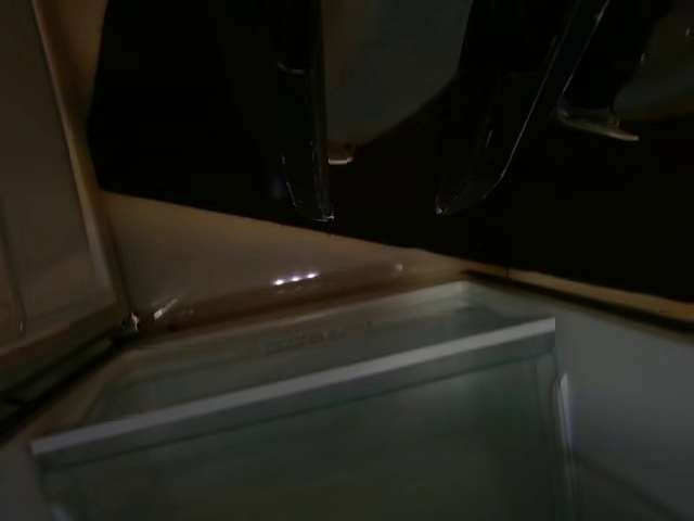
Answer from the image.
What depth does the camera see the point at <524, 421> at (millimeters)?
Estimated at 419 millimeters.
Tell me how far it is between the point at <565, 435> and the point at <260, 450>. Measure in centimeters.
Straight line: 29.3 centimeters.
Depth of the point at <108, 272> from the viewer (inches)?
Its depth is about 22.1 inches.
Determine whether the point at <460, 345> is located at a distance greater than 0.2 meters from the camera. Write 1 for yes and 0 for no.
1
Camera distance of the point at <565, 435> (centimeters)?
41.7 centimeters, roughly.
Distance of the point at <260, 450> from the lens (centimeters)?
Maybe 38.6 centimeters.
